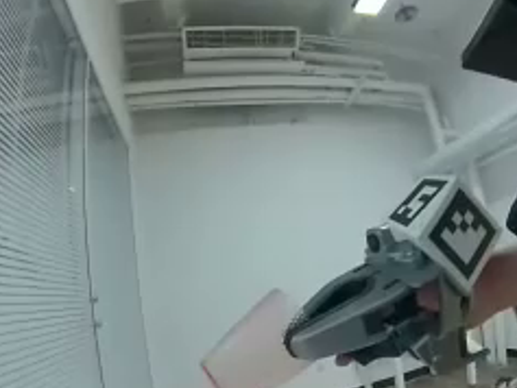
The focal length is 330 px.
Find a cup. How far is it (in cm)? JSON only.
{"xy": [247, 343], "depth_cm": 27.7}
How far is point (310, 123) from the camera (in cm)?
319.4
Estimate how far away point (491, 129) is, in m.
2.309
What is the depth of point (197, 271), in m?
2.676
